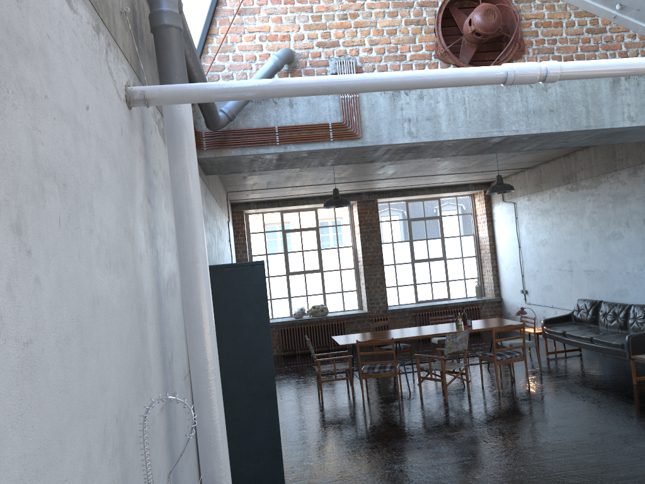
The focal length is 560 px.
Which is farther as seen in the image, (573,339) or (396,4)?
(573,339)

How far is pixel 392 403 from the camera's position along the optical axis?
8.40 m

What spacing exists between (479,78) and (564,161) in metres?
9.34

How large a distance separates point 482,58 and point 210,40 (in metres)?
3.17

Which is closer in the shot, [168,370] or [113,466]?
[113,466]

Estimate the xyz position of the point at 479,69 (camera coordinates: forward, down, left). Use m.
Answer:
(2.84, -0.88, -0.80)

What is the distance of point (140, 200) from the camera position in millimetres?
2744

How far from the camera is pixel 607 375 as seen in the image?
8849mm

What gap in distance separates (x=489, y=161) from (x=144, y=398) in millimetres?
9933

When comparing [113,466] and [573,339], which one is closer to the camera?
[113,466]

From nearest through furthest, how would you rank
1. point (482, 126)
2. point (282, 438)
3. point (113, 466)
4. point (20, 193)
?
1. point (20, 193)
2. point (113, 466)
3. point (482, 126)
4. point (282, 438)

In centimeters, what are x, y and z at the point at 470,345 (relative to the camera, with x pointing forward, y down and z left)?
(1279, 236, -340)

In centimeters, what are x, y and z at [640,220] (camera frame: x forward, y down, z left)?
(916, -35, -522)

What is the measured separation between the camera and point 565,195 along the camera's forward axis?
11283 millimetres

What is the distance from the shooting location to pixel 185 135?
2.89 metres

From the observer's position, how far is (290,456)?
6.52m

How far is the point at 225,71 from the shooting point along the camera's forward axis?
5.99 metres

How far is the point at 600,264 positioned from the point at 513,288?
12.4ft

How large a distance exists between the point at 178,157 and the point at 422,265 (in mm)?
13053

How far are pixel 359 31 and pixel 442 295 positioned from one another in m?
10.4

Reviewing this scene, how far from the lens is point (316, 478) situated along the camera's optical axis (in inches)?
228

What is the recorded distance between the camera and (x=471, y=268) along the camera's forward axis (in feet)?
51.1

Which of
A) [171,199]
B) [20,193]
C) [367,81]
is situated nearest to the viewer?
[20,193]
